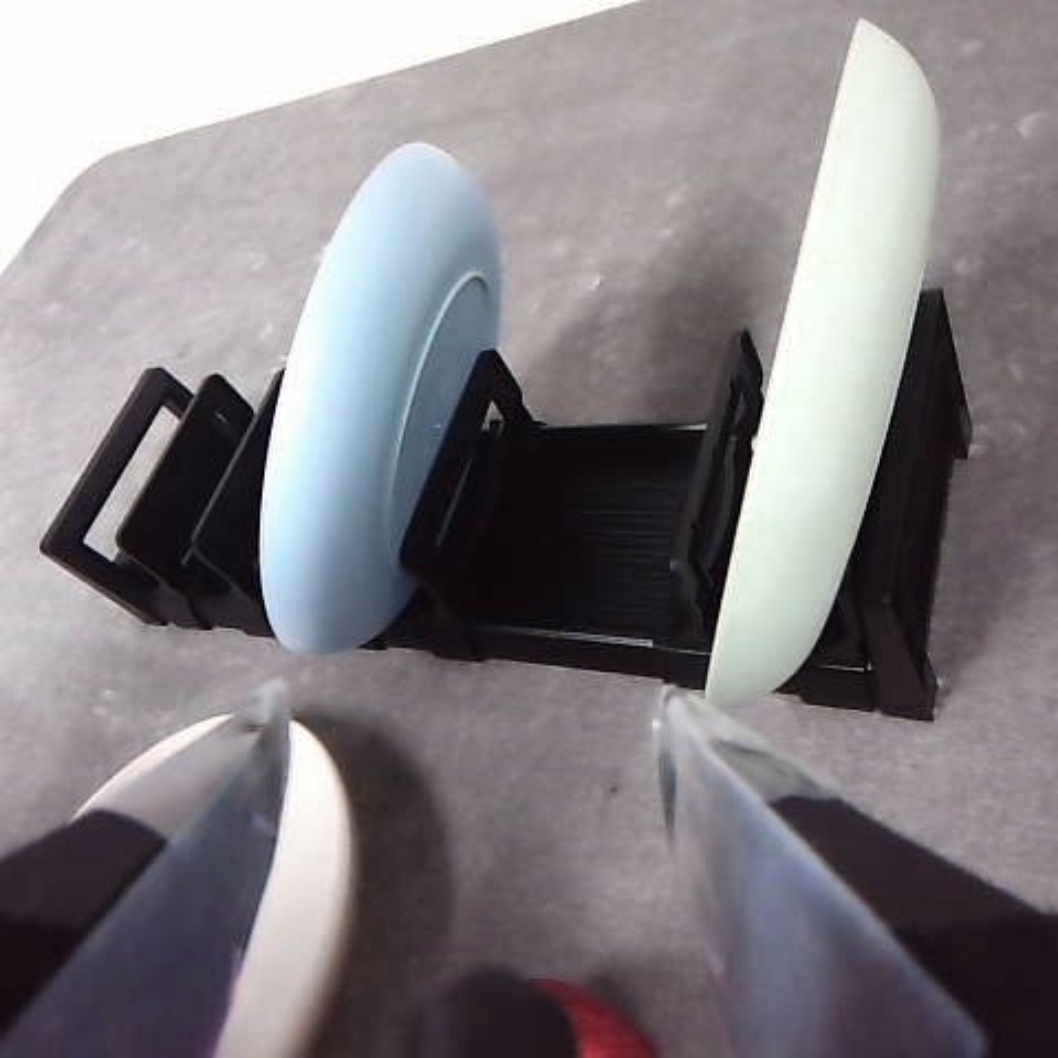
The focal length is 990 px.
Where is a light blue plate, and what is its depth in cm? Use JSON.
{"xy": [384, 400], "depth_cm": 31.2}
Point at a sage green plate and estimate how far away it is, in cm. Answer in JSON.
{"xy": [823, 375], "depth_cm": 21.4}
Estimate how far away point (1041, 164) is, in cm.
43.3
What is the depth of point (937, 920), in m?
0.078
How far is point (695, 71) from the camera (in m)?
0.598
